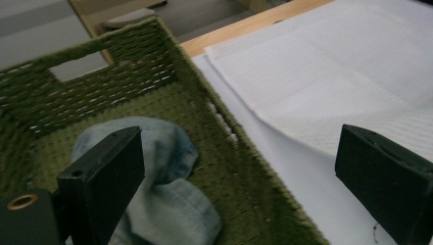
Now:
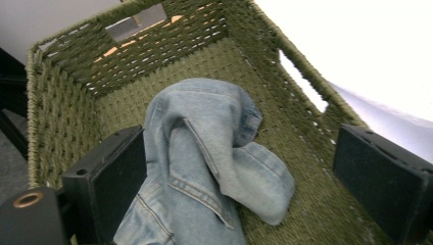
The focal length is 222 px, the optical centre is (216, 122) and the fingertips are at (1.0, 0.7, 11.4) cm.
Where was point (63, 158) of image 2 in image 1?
out of view
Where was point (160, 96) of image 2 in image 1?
[87, 132]
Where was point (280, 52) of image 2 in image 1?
[203, 91]
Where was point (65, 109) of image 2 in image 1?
out of view
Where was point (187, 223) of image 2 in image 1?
out of view
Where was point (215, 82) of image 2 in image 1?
[152, 120]
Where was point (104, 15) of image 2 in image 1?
[47, 57]
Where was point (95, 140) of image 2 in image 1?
[21, 180]
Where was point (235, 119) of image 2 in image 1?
[163, 155]
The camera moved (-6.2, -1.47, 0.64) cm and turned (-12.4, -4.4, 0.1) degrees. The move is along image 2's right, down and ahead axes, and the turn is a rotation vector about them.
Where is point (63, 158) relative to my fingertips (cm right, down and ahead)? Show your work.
In image 1: out of view, so can't triangulate
Depth ~ 23.2 cm
Right of the camera = (x - centre x) * depth / focal length = (63 - 216) * 23.2 / 222 = -16.0 cm
Down from the camera = (y - centre y) * depth / focal length = (158 - 122) * 23.2 / 222 = 3.8 cm
From the fingertips = (right, down, depth) - fingertips = (-16.0, 3.8, 23.2) - (1.0, 0.7, 11.4) = (-17.0, 3.1, 11.8) cm
Is that point where the fingertips would close? no
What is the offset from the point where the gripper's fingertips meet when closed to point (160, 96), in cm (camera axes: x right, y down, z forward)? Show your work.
In image 1: (87, 132)
Lens distortion: small
With the camera's turn undone = (87, 132) rotated by (12.4, 4.4, -0.1) degrees = (107, 84)
Parallax in x = 107 - 160 = -53 px
Pixels from centre = 107 - 216 = -109 px
Depth = (focal length * move right - pixels from centre * move ahead) / parallax = (222 * (-6.2) - (-109) * 0.64) / (-53) = (-1376.4 - (-69.76)) / (-53) = -1306.64 / (-53) = 24.7 cm
Right of the camera = (x - centre x) * depth / focal length = (160 - 216) * 24.7 / 222 = -6.2 cm
Down from the camera = (y - centre y) * depth / focal length = (96 - 122) * 24.7 / 222 = -2.9 cm
From the fingertips = (right, down, depth) - fingertips = (-6.2, -2.9, 24.7) - (1.0, 0.7, 11.4) = (-7.2, -3.6, 13.3) cm
Is that point where the fingertips would close? no
